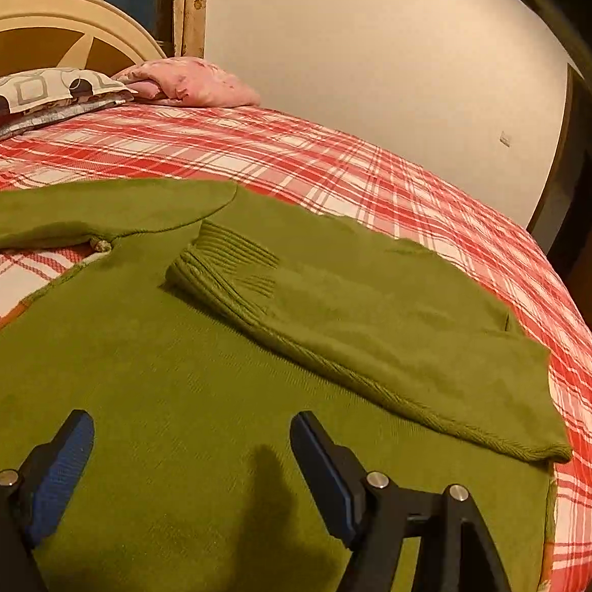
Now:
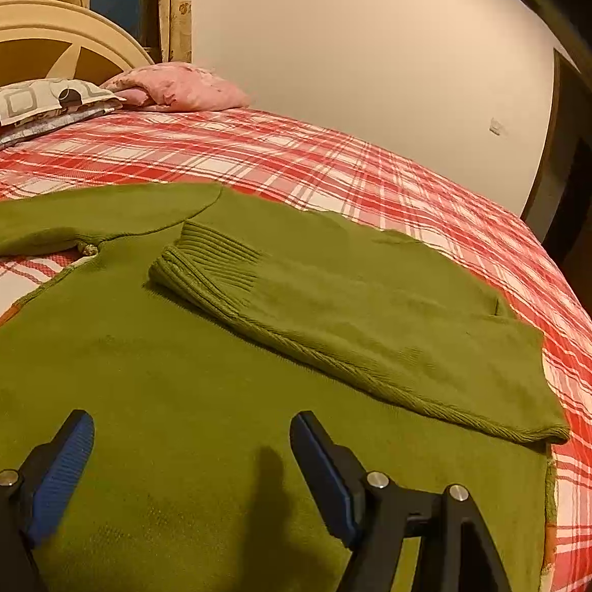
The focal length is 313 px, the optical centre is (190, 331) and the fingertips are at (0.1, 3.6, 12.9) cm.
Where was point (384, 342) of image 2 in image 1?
[398, 354]
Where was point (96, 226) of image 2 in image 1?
[109, 221]
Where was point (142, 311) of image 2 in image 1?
[155, 313]
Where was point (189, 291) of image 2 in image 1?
[208, 295]
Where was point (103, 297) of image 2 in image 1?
[117, 297]
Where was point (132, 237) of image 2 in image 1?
[148, 234]
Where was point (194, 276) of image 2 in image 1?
[214, 280]
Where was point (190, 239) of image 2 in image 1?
[209, 239]
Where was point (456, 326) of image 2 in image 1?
[465, 341]
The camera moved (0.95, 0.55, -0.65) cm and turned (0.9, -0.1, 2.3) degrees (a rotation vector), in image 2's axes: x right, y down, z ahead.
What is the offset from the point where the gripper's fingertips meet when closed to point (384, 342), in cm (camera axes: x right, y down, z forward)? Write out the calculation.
Match in image 1: (398, 354)
Lens distortion: too large to triangulate
Depth by eye ≈ 16.8 cm
Right of the camera ≈ 12.2 cm
Down from the camera ≈ 0.7 cm
From the fingertips = (right, down, depth) − fingertips = (12.2, 0.7, 16.8) − (0.1, 3.6, 12.9) = (12.1, -2.9, 3.9) cm
Is that point where the fingertips would close? no
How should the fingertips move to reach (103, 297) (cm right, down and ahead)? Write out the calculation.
Match in image 1: (117, 297)
Lens distortion: too large to triangulate
Depth by eye ≈ 18.8 cm
Right of the camera = (x − centre x) × depth / focal length = (103 − 190) × 18.8 / 313 = -5.2 cm
Down from the camera = (y − centre y) × depth / focal length = (297 − 331) × 18.8 / 313 = -2.0 cm
From the fingertips = (right, down, depth) − fingertips = (-5.2, -2.0, 18.8) − (0.1, 3.6, 12.9) = (-5.3, -5.6, 5.9) cm
Is that point where the fingertips would close? no
